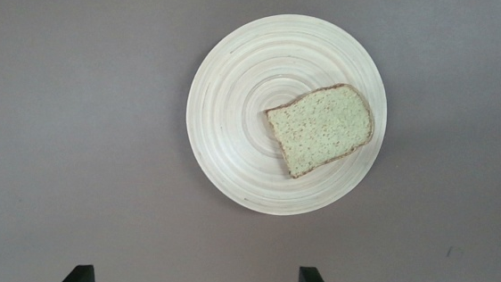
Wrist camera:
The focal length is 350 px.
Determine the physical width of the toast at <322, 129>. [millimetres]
143 mm, roughly.
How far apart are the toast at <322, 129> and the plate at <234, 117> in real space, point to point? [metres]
About 0.138 m.
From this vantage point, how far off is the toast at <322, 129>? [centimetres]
It's roughly 53.3 cm from the lens.
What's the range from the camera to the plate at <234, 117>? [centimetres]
Roughly 55.3 cm from the viewpoint.
